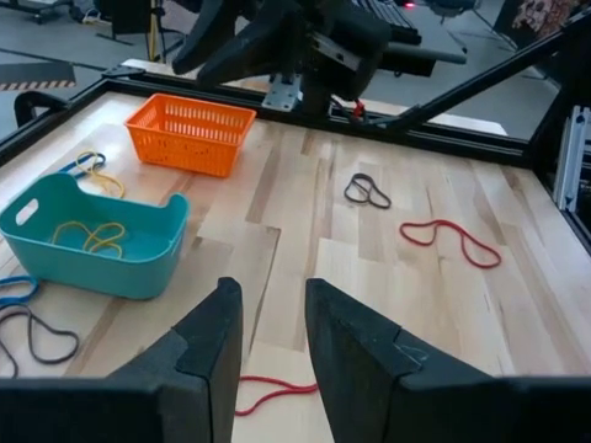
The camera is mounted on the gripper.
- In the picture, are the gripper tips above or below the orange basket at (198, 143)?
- below
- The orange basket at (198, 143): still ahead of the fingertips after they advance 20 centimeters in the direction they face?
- yes
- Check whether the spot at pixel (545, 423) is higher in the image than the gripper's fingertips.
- no
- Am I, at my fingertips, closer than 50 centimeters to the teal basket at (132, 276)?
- yes
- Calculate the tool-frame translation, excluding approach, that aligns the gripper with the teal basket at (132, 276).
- left by 9.7 centimeters and down by 9.4 centimeters
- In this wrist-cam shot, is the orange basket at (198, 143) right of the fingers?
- no
